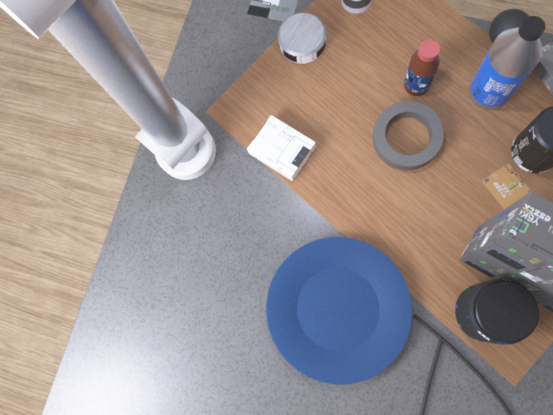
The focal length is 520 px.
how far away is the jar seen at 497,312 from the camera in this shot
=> 70.5 cm
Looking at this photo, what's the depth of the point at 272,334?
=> 82.6 cm
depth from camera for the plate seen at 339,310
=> 83.5 cm
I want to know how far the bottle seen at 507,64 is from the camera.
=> 74.4 cm
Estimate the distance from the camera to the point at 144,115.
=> 63.8 cm
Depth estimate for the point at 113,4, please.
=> 44.7 cm
